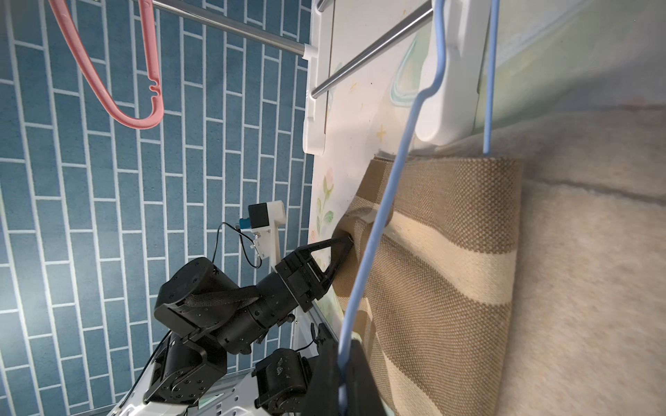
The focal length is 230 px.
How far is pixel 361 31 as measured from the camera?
39.5cm

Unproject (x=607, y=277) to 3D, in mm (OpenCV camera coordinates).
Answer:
(144, 31, 124)

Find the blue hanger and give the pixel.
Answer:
[370, 252]

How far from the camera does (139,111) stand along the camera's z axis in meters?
0.486

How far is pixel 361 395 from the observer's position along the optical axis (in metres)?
0.063

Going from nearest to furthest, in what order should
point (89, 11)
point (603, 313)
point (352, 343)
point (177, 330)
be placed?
point (352, 343) < point (603, 313) < point (177, 330) < point (89, 11)

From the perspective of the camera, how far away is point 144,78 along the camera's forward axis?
1.572ft

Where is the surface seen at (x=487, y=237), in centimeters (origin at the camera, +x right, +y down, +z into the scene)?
(7.9, 1.1, 12.2)

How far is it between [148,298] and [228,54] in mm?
573

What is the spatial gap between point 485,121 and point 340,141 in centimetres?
29.1

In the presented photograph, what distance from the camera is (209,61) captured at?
20.49 inches

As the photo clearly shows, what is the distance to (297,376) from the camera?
38.1 cm

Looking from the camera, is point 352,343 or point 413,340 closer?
point 352,343

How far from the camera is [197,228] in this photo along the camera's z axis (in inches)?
22.98

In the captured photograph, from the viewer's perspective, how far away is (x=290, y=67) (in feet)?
1.937

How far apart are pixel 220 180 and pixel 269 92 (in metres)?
0.237

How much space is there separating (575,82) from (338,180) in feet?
1.155
